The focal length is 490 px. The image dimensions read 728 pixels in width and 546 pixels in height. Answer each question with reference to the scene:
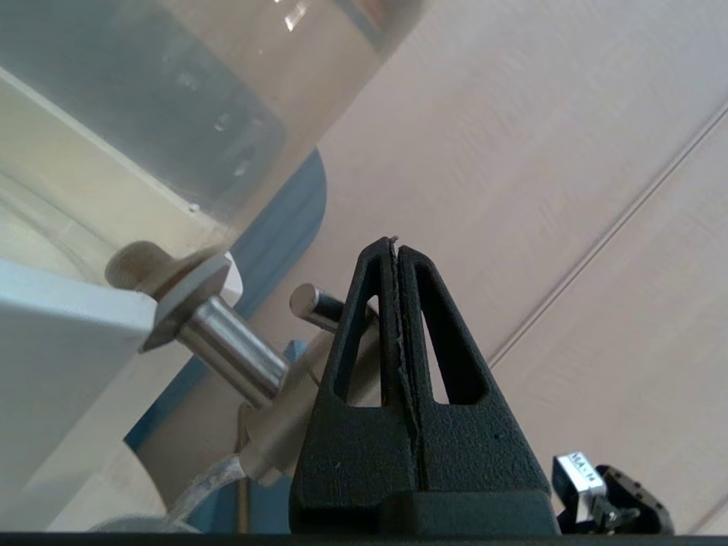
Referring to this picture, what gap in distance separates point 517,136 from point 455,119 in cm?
12.2

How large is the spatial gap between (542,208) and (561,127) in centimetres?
15.5

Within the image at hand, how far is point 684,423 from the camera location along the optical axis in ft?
3.454

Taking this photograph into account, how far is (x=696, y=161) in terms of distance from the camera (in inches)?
37.95

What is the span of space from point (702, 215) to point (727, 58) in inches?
11.33

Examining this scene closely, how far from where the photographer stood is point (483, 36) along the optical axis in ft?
2.970

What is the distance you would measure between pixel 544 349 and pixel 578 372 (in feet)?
0.289

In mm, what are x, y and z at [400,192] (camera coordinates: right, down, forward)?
(69, -154, 945)

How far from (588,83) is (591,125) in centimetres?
7.7

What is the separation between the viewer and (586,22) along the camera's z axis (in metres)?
0.910

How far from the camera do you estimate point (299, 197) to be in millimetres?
906

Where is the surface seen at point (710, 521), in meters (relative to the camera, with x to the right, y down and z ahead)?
(0.755, 0.543, 1.087)

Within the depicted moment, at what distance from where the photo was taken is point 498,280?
0.982 meters

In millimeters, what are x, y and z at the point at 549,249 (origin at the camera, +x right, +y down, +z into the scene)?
(361, -45, 975)

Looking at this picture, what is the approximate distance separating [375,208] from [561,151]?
1.203ft

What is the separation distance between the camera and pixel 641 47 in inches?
36.36

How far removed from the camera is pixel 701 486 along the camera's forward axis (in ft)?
3.544

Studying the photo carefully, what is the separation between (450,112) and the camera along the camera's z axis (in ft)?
3.030
